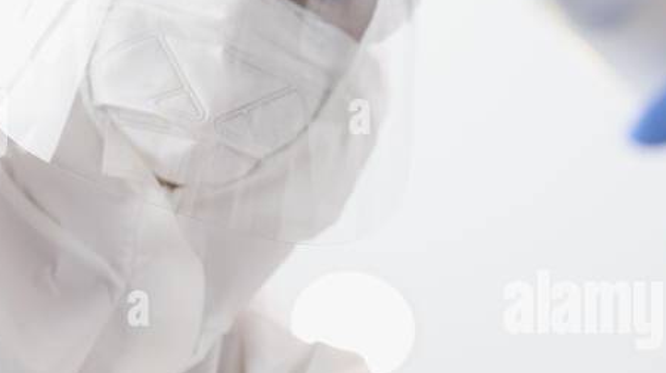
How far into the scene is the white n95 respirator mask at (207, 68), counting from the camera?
112.1 centimeters

